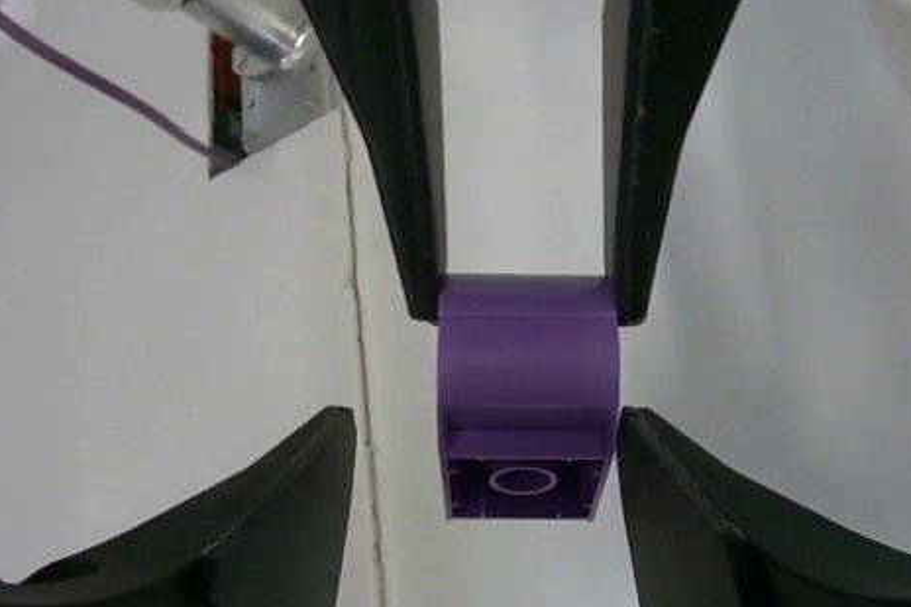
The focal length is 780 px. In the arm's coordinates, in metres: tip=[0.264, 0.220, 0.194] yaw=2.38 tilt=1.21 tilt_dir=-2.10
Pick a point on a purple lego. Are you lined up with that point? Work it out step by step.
Purple lego: pixel (529, 344)
Spot straight below the gripper: (482, 431)
Error right in the picture ≈ 0.017 m
Error up in the picture ≈ 0.013 m
Picture right, in the arm's axes = (cos(yaw), sin(yaw)) = (cos(2.38), sin(2.38)) = (-0.724, 0.690)
Picture up, in the arm's axes = (-sin(yaw), cos(yaw)) = (-0.690, -0.724)
Move = error right · picture right + error up · picture up = 0.017 · (-0.724, 0.690) + 0.013 · (-0.690, -0.724) = (-0.021, 0.002) m
Target = tip + move = (0.264, 0.220) + (-0.021, 0.002) = (0.243, 0.222) m
Length of the move = √((-0.021)² + 0.002²) = 0.021 m
Lined up (within 0.02 m)? 0.021 ≥ 0.02, so no
